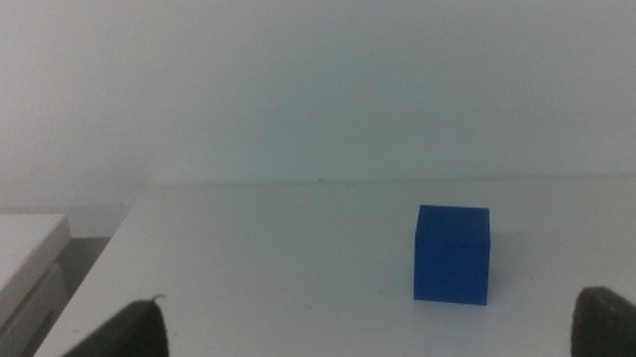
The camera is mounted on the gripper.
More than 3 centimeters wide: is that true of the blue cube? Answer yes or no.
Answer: yes
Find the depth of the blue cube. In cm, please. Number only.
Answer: 45.6
